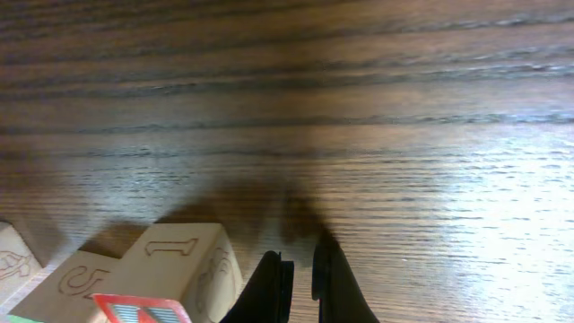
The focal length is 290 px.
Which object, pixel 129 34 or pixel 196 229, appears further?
pixel 196 229

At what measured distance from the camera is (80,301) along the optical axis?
0.105 metres

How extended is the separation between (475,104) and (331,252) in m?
0.055

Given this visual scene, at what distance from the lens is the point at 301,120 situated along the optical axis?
77mm

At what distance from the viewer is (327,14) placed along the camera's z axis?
64mm

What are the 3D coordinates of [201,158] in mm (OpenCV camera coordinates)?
(-25, -1, 89)

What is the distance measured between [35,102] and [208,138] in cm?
5.9

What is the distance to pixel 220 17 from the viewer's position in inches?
2.69

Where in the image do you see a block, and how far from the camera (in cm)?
[175,268], 8.6 cm

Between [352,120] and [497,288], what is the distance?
0.072m

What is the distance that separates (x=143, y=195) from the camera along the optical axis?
0.102 metres

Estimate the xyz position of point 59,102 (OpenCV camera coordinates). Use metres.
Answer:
(-0.070, -0.018, 0.090)

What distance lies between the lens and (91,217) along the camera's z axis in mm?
114

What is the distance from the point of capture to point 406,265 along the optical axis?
0.305 feet

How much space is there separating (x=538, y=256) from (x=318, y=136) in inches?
2.81

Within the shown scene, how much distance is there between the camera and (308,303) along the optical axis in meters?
0.112

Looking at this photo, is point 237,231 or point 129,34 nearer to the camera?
point 129,34
